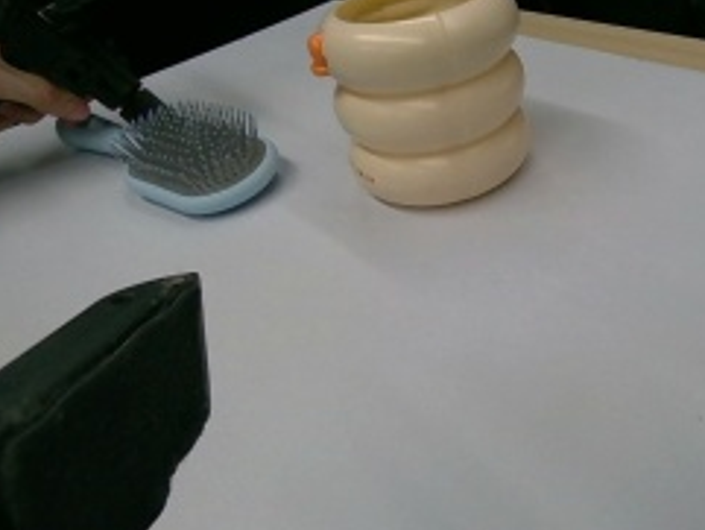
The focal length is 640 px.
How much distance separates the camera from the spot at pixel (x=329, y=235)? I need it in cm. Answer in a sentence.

The spot at pixel (x=329, y=235) has a depth from the camera of 34.4 cm.

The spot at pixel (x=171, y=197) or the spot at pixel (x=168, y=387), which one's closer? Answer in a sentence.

Checking the spot at pixel (x=168, y=387) against the spot at pixel (x=171, y=197), the one with less depth is the spot at pixel (x=168, y=387).

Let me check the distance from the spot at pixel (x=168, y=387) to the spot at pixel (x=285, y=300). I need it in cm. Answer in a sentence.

Going straight from the spot at pixel (x=168, y=387) to the spot at pixel (x=285, y=300) covers 23.3 cm.

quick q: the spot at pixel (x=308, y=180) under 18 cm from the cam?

No

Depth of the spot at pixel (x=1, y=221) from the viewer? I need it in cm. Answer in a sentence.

The spot at pixel (x=1, y=221) appears at a camera distance of 45.6 cm.

